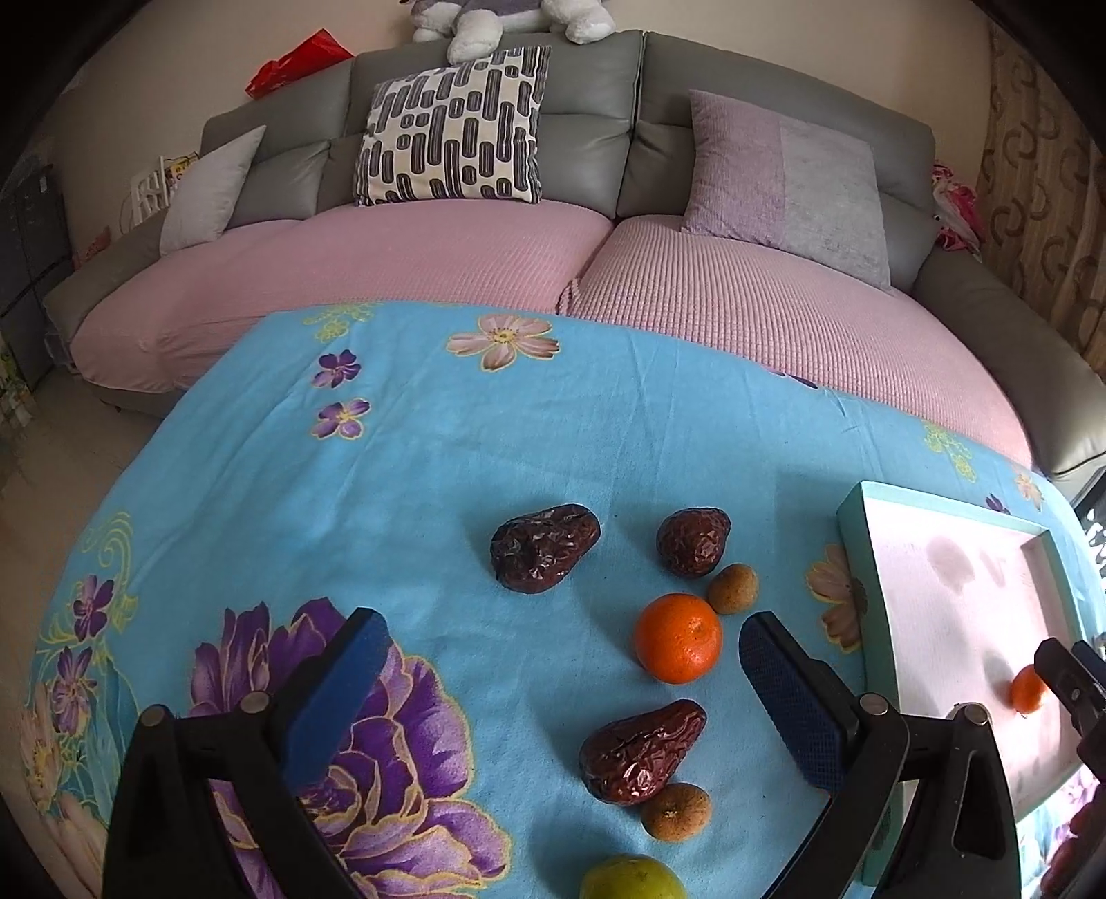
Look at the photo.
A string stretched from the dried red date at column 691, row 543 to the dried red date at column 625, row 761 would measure 10.0cm.
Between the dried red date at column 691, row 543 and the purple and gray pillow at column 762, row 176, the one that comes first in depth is the dried red date.
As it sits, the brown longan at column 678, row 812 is 1.9cm tall.
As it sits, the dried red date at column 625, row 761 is 2.6cm tall.
